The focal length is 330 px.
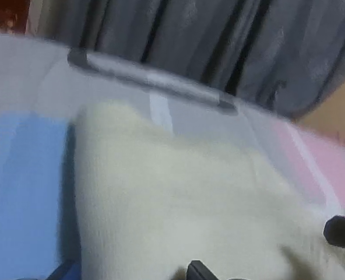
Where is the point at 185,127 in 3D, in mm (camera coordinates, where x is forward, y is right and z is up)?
(390, 15, 15)

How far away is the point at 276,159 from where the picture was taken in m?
0.422

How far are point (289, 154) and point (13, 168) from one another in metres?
0.366

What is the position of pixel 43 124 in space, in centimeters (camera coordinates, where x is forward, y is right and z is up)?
(29.1, -12.1, 1.7)

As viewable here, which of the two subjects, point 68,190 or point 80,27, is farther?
point 80,27

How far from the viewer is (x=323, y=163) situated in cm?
48.2

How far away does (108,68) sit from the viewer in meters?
0.444

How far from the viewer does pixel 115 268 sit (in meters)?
0.145

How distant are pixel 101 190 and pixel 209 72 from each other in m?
1.227

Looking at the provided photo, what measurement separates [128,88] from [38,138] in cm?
17.0

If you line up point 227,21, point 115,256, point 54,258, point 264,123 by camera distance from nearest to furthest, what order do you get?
point 115,256
point 54,258
point 264,123
point 227,21

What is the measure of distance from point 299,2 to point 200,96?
0.978 meters

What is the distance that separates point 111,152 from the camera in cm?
21.5

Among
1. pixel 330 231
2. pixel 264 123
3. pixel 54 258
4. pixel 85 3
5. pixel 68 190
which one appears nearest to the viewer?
pixel 54 258

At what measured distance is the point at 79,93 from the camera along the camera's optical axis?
361 millimetres

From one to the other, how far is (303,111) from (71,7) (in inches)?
41.15

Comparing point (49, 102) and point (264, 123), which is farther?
point (264, 123)

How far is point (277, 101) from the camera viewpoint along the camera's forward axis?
1331mm

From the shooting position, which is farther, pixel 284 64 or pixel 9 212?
pixel 284 64

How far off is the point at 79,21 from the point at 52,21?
117mm

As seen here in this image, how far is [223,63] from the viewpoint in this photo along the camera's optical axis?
131.1cm

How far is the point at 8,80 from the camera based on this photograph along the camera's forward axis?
0.326 m

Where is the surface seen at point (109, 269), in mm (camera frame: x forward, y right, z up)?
(144, -30, -61)
